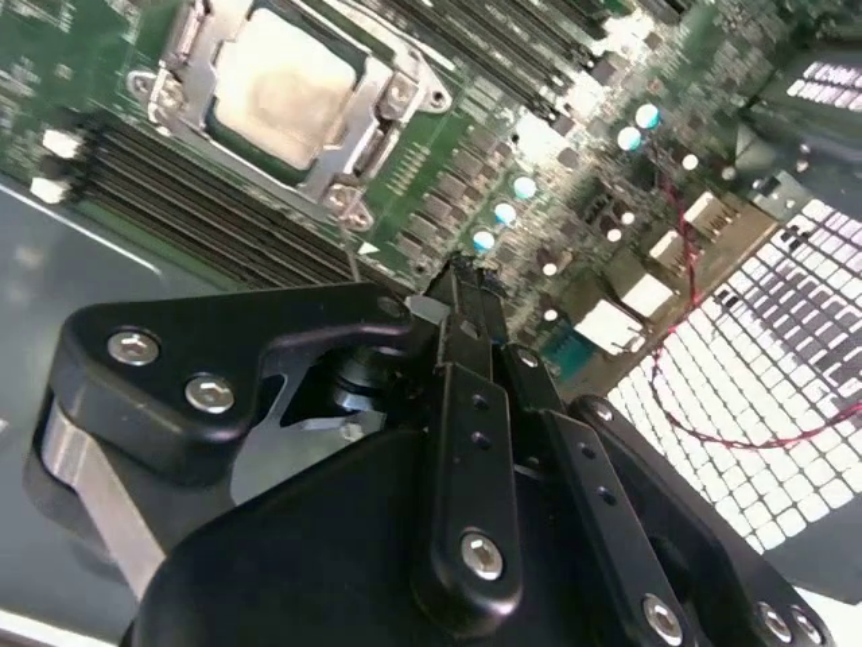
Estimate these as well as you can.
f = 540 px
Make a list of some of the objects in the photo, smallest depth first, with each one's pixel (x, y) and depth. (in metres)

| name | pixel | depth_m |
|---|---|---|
| metal mesh panel | [776, 351] | 0.158 |
| green motherboard | [558, 138] | 0.200 |

